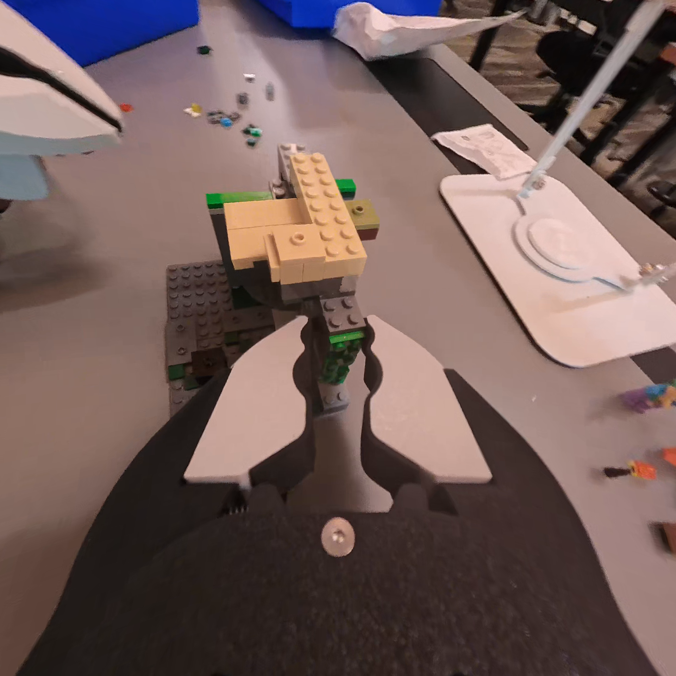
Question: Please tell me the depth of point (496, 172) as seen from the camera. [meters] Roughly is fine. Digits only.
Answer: 0.32

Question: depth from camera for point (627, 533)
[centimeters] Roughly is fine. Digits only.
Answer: 16

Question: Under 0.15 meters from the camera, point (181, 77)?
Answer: No

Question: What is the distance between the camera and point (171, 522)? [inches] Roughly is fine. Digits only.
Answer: 2

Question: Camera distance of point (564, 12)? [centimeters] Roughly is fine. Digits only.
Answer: 288

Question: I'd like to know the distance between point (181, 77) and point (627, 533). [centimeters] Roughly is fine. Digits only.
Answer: 56

